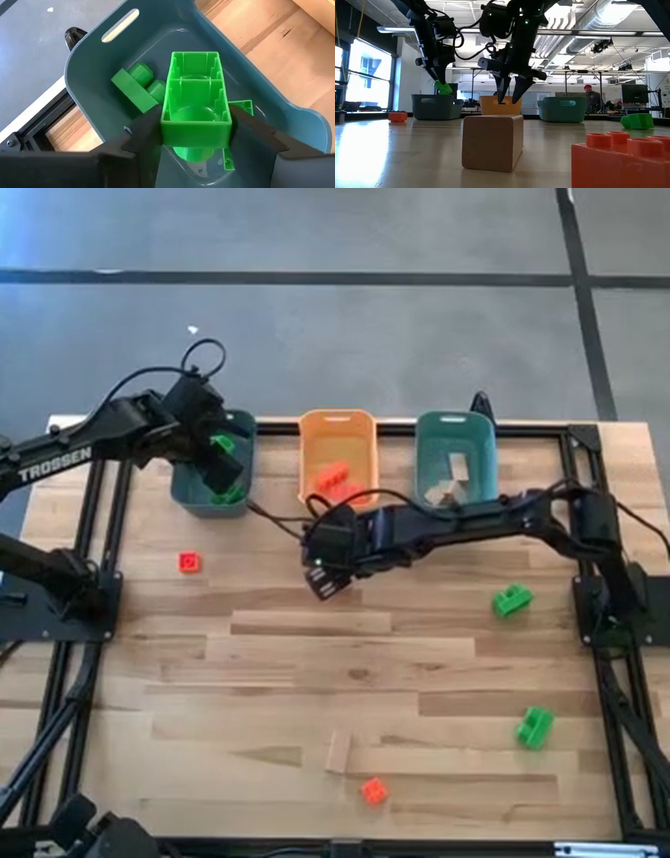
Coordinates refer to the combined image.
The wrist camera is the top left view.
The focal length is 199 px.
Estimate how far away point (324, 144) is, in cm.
14.0
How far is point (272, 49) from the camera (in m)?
0.230
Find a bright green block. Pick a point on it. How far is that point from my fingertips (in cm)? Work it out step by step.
Where the fingertips would meet: pixel (196, 114), depth: about 11.0 cm
Bright green block: pixel (195, 105), depth: about 10.7 cm
Forward = object depth - fingertip depth = 10.7 - 11.0 = -0.3 cm
Right of the fingertips: about -0.1 cm
Down from the fingertips: about -0.5 cm
Total distance = sqrt(forward^2 + right^2 + down^2) = sqrt((-0.3)^2 + (-0.1)^2 + (-0.5)^2) = 0.6 cm
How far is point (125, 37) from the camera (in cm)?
21.8
